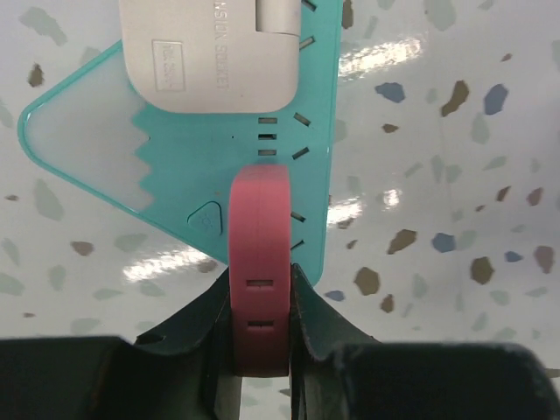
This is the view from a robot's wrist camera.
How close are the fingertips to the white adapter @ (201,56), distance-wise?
0.087 metres
